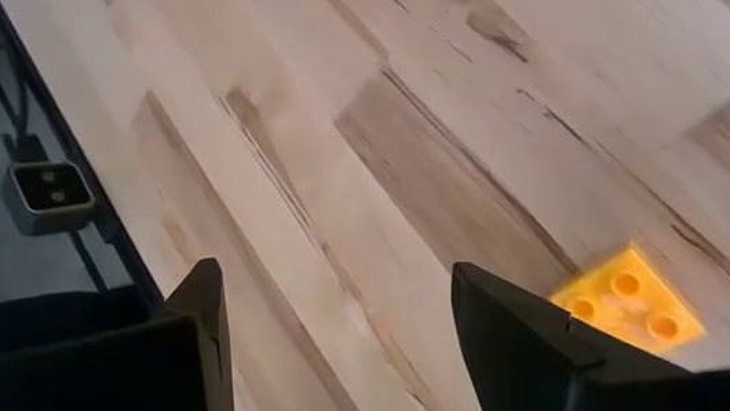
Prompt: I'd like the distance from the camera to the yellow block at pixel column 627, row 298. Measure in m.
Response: 0.148 m or so.

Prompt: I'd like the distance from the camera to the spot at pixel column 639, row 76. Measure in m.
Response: 0.157 m or so.

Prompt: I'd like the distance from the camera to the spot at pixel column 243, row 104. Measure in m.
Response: 0.250 m or so.

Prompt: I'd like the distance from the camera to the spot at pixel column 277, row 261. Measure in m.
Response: 0.249 m or so.

